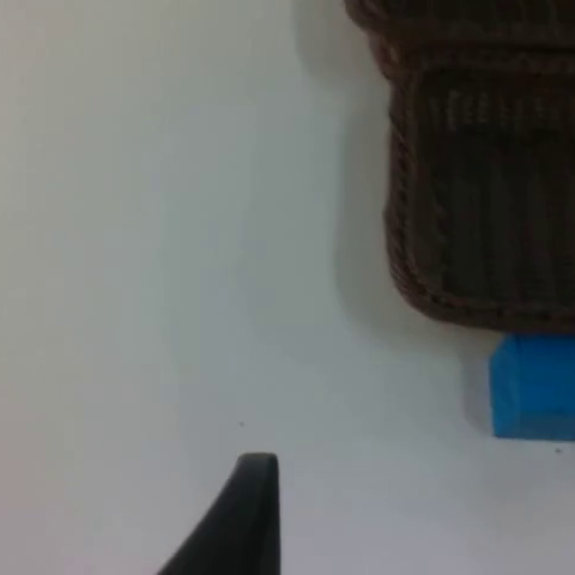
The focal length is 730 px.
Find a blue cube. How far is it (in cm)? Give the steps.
Pixel: (551, 382)
Edges: (554, 337), (554, 440)
Size in the image = 440 - 337 = 103 px
Actual size: about 5.8 cm
Depth = focal length * actual size / size in the image = 730 * 5.8 / 103 = 41.1 cm
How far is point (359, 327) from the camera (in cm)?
43.9
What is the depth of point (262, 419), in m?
0.410
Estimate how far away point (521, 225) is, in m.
0.463
